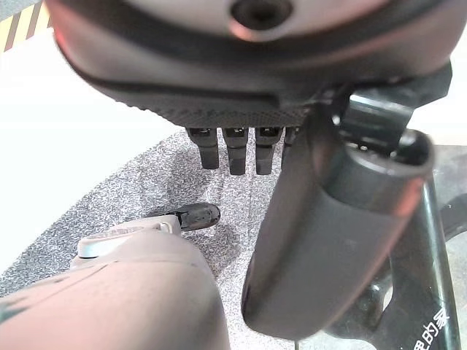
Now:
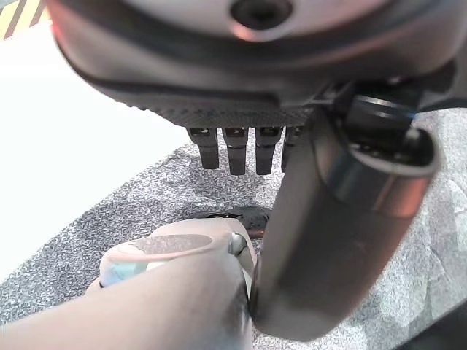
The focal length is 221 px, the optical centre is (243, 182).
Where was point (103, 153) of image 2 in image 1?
[63, 172]
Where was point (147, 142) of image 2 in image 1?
[100, 159]
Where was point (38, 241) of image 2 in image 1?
[17, 250]
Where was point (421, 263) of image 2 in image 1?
hidden
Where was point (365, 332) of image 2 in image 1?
hidden
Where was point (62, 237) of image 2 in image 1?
[37, 245]
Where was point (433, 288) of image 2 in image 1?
hidden
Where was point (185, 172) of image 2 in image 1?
[137, 181]
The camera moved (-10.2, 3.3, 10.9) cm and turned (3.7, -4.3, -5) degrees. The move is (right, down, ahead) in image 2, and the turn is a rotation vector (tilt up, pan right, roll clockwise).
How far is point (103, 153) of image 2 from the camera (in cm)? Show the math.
Match in image 1: (63, 172)
Lens distortion: small
Without the rotation = (63, 172) rotated by (-3.7, 4.3, 5) degrees = (90, 172)
Parallax in y = 172 - 153 = 19 px
Pixels from centre = 172 - 182 = -10 px
Depth = (focal length * move down - pixels from centre * move ahead) / parallax = (221 * 3.3 - (-10) * 10.9) / 19 = (729.3 - (-109)) / 19 = 838.3 / 19 = 44.1 cm
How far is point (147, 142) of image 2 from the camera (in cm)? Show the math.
Match in image 1: (100, 159)
Lens distortion: small
Without the rotation = (100, 159) rotated by (-3.7, 4.3, 5) degrees = (125, 163)
Parallax in x = 125 - 147 = -22 px
Pixels from centre = 125 - 243 = -118 px
Depth = (focal length * move right - pixels from centre * move ahead) / parallax = (221 * (-10.2) - (-118) * 10.9) / (-22) = (-2254.2 - (-1286.2)) / (-22) = -968 / (-22) = 44.0 cm
